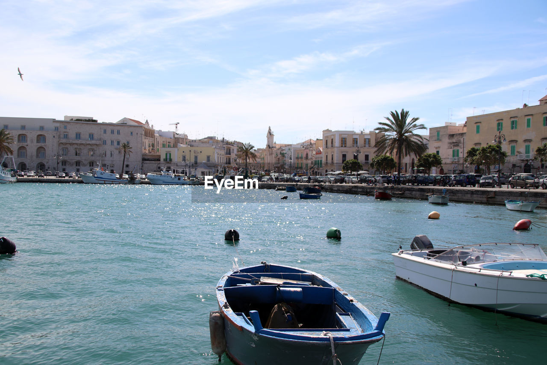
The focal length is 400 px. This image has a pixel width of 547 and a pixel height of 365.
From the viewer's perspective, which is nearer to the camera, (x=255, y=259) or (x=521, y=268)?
(x=521, y=268)

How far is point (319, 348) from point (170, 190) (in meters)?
69.1

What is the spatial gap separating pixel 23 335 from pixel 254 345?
5.59 m

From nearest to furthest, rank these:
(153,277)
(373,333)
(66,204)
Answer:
1. (373,333)
2. (153,277)
3. (66,204)

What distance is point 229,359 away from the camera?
724 centimetres

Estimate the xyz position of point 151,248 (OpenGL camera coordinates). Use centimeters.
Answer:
(-538, -291, -1748)

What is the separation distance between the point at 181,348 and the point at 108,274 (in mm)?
6114

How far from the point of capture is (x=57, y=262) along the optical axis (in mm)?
14305

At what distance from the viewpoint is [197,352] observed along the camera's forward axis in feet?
25.7

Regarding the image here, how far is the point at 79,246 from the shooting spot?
57.3 ft

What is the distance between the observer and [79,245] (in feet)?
58.0

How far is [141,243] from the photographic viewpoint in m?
18.7

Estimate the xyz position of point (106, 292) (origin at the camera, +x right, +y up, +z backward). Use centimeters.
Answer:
(-468, -308, -1115)

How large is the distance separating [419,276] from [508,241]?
12235 millimetres

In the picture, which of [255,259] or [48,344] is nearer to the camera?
[48,344]

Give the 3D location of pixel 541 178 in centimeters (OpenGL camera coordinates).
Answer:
(2673, 38, -3972)

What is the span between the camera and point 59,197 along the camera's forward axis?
1731 inches

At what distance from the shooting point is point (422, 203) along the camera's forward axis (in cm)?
4353

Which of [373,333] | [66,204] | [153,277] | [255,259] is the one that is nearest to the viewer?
[373,333]

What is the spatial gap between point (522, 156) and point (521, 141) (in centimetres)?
182

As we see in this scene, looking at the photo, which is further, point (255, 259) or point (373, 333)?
point (255, 259)

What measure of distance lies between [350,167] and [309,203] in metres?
31.3

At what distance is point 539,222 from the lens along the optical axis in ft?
89.4
